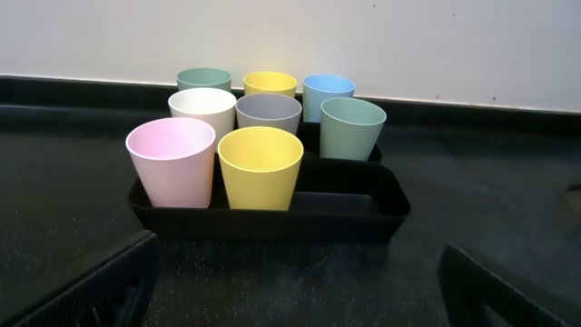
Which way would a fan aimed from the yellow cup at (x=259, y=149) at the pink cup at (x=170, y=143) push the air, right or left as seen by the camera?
Left
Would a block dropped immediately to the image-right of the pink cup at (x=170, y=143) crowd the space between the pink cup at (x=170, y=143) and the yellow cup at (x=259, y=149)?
Yes
